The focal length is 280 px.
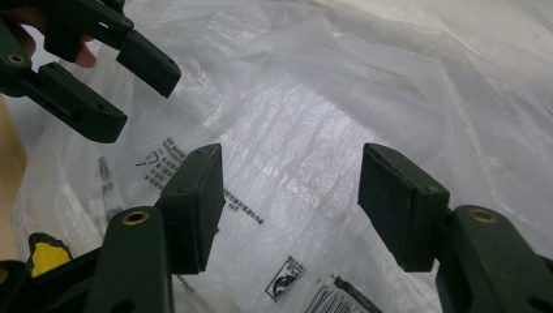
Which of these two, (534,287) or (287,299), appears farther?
(287,299)

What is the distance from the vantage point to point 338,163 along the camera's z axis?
163 millimetres

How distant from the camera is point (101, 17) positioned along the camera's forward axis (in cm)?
16.4

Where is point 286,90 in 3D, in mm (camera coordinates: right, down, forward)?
(7, -46, 198)

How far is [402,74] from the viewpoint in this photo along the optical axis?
0.586 ft

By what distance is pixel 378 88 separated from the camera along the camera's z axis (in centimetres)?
17.9

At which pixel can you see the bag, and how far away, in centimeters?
[313, 131], 17.8 centimeters

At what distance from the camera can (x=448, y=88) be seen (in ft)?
0.549

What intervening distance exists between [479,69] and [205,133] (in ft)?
0.582

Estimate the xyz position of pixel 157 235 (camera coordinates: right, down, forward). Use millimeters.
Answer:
(-26, 18, 63)

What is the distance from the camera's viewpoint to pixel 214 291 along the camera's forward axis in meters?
0.151

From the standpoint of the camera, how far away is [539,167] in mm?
138

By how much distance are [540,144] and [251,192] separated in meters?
0.154

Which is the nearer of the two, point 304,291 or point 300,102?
point 304,291

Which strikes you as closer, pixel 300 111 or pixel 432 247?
pixel 432 247

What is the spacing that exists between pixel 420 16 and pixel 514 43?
5.9 cm

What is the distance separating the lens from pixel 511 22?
0.177 m

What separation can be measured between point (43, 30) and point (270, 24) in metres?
0.153
